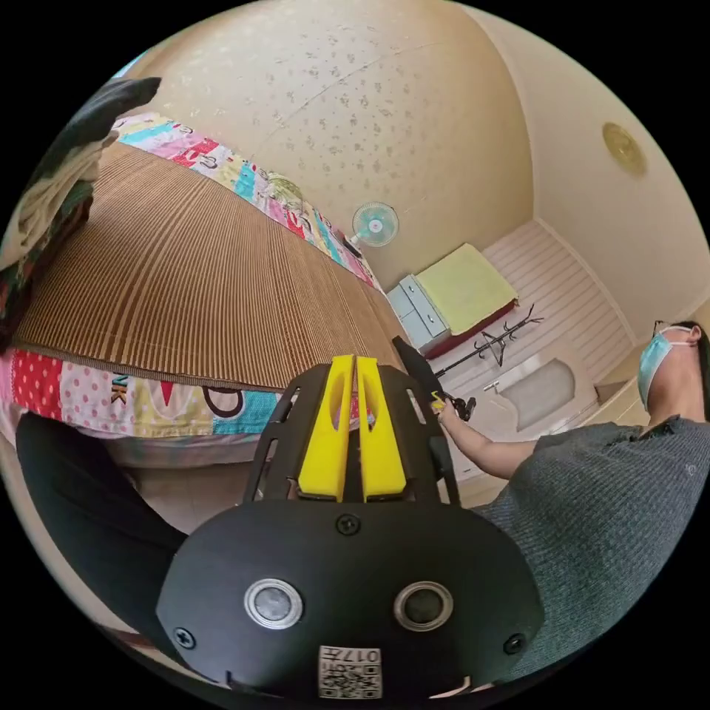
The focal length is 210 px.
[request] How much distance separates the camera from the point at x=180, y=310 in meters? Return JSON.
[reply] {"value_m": 0.29}
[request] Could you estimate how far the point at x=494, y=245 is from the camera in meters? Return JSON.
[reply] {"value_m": 2.53}
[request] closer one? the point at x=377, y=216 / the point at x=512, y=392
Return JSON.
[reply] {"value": "point at x=377, y=216"}
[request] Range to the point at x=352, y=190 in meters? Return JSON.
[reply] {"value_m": 1.47}
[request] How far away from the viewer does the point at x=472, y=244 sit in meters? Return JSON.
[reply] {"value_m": 2.48}
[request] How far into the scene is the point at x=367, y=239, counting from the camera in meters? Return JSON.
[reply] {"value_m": 1.68}
